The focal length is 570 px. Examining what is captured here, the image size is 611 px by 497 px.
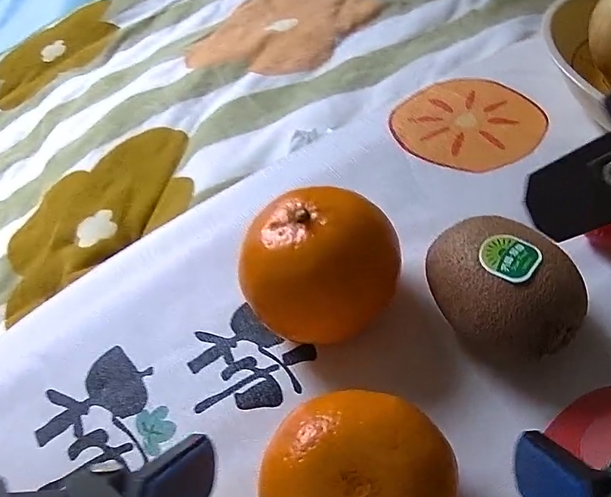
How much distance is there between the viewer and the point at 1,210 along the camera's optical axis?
68.7 cm

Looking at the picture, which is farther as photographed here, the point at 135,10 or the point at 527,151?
the point at 135,10

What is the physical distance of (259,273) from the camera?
19.7 cm

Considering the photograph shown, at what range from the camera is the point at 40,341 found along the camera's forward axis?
0.838 ft

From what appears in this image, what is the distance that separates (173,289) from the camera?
0.26 metres

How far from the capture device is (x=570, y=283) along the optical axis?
0.583 feet

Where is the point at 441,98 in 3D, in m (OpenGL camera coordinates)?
(0.076, 0.088, -0.311)

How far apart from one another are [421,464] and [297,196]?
0.11 metres

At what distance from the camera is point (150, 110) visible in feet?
2.35

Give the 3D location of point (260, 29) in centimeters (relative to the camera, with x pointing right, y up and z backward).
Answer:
(-7.2, 32.9, -80.5)

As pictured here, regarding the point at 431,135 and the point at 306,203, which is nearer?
the point at 306,203

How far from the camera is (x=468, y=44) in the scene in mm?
673

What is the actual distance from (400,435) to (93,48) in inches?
37.92

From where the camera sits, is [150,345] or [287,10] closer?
[150,345]

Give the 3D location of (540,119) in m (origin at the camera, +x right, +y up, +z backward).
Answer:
(0.125, 0.073, -0.282)

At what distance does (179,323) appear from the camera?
0.797 feet

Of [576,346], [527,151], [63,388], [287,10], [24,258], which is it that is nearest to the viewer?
[576,346]

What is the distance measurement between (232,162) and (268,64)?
0.21 metres

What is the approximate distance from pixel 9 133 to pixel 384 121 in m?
0.74

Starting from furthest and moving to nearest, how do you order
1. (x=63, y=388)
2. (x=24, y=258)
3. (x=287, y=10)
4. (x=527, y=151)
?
(x=287, y=10), (x=24, y=258), (x=527, y=151), (x=63, y=388)

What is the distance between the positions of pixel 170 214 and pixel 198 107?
0.19 m

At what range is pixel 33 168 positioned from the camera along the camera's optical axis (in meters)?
0.73

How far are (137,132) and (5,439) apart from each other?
1.727ft
